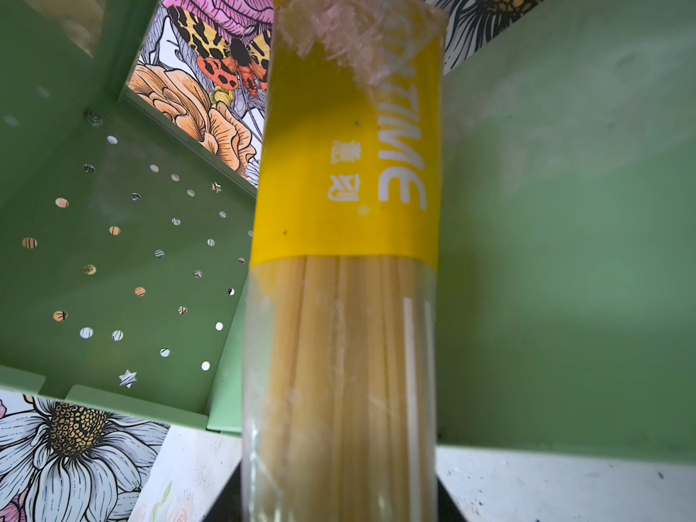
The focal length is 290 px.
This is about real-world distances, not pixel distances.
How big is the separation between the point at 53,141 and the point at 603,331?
29.1 cm

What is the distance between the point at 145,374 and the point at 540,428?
0.210 meters

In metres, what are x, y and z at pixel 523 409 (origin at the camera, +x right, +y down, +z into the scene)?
(0.048, 0.039, 0.082)

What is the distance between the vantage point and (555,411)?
0.255 feet

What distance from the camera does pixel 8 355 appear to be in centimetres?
13.7

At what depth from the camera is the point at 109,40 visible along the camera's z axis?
18.6 centimetres

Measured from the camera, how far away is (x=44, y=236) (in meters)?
0.166

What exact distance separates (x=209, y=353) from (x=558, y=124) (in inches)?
9.36

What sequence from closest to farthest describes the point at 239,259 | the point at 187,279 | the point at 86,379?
1. the point at 86,379
2. the point at 187,279
3. the point at 239,259

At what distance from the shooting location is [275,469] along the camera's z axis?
5.7 cm

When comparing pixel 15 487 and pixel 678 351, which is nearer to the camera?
pixel 678 351

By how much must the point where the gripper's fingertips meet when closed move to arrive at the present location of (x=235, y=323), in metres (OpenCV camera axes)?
(-0.086, -0.006, 0.143)

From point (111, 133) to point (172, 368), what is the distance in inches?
6.61

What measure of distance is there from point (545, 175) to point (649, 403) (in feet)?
0.239

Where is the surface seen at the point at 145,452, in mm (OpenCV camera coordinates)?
(-400, 353, 539)

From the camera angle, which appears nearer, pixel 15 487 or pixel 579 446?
pixel 579 446

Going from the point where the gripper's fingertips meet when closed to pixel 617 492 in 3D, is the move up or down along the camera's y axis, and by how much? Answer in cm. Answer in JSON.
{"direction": "down", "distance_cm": 5.2}

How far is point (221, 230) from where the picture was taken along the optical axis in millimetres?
256

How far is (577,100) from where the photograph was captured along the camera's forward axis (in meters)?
0.118

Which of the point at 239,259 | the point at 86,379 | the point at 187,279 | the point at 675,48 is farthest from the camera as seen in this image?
the point at 239,259

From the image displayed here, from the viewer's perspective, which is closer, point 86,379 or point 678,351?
point 678,351

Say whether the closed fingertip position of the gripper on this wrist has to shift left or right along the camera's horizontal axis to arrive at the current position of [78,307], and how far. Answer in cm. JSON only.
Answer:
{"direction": "left", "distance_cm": 15.6}

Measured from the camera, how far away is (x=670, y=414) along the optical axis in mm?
65

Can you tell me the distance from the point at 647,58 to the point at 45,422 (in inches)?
30.05

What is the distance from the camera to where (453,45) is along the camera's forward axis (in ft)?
0.883

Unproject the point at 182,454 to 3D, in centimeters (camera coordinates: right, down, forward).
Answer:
(-26.3, 28.7, 43.7)

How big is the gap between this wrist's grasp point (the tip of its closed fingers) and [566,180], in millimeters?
115
